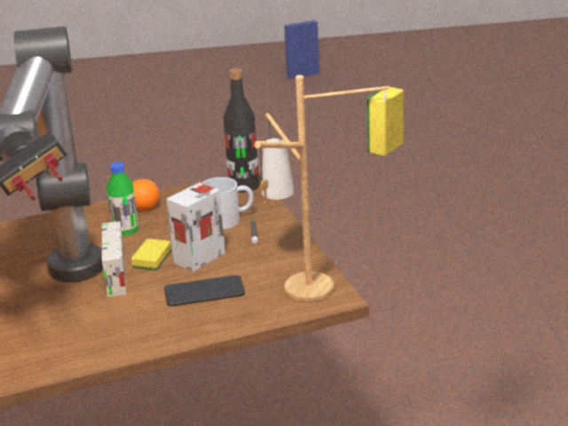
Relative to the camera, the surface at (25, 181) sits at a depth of 1.90 m.
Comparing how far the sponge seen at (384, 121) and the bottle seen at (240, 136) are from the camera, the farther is the bottle.
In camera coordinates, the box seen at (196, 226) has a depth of 2.22 m.
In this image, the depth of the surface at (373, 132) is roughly 2.01 m.
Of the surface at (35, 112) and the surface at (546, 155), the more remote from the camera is the surface at (546, 155).
